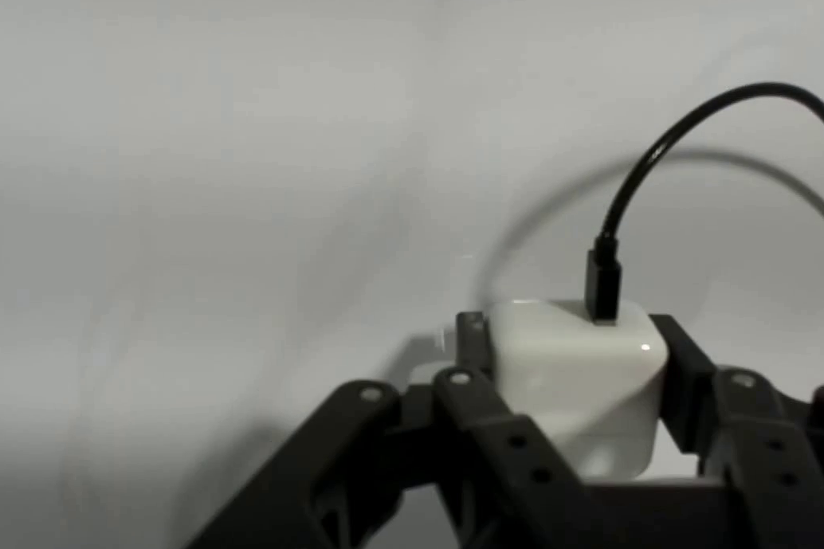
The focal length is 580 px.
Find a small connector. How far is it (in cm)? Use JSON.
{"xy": [602, 288], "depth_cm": 14.7}
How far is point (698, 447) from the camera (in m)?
0.136
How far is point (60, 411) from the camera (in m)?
0.172
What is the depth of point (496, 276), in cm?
19.4
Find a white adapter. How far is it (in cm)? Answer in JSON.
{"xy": [578, 367], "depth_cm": 14.2}
